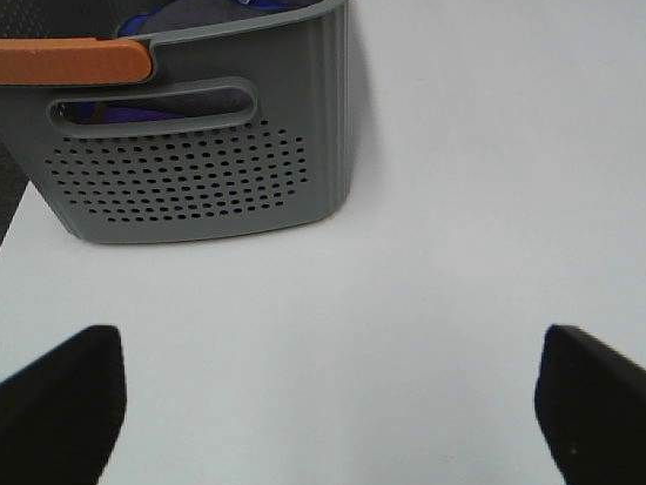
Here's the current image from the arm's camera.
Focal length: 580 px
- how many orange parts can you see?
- One
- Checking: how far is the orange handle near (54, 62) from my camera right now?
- approx. 293 millimetres
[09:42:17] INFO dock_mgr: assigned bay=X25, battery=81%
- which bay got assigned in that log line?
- The assigned bay is X25.
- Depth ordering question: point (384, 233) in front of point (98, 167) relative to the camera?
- no
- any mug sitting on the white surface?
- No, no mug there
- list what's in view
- grey basket with orange handle, blue and purple cloth-like stuff inside, white surface, two black gripper fingers
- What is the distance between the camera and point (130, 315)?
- approx. 414 millimetres
